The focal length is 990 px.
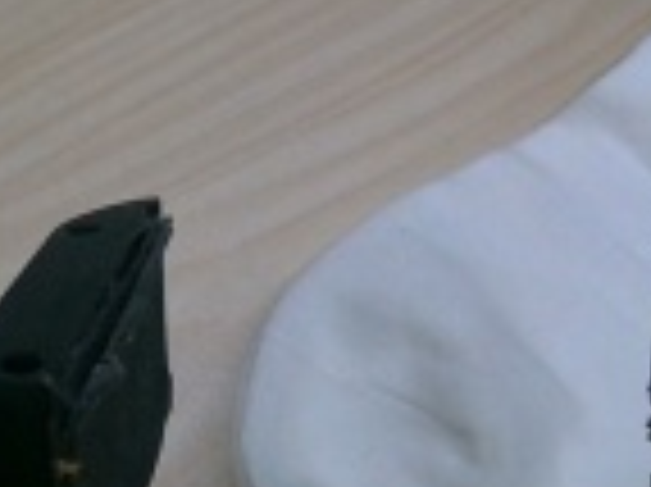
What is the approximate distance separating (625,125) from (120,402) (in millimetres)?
150

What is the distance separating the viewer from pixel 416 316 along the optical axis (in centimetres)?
17.1

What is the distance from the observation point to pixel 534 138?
0.20 meters

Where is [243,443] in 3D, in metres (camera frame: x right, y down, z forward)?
(-0.013, 0.032, 0.160)

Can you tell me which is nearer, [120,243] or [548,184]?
[120,243]

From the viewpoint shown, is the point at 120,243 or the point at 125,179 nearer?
the point at 120,243

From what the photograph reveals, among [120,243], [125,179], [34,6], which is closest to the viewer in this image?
[120,243]

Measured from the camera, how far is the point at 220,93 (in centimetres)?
21.8

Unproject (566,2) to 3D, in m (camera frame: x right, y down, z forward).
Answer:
(0.060, -0.060, 0.244)

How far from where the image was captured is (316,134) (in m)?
0.21

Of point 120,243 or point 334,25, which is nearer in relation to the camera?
point 120,243

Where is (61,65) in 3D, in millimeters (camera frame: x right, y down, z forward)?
(-58, -39, 219)

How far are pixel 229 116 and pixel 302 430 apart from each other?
0.266 ft

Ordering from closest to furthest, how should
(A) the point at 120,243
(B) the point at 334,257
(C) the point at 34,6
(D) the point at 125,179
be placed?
(A) the point at 120,243 < (B) the point at 334,257 < (D) the point at 125,179 < (C) the point at 34,6

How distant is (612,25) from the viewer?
0.788 ft

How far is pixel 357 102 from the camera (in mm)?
219

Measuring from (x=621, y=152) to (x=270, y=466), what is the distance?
9.9 centimetres

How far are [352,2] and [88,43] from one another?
63 millimetres

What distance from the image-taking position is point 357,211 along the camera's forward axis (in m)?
0.20

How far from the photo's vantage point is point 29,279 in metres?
0.08

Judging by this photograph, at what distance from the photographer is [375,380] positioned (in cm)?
16.6

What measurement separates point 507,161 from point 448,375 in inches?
2.13
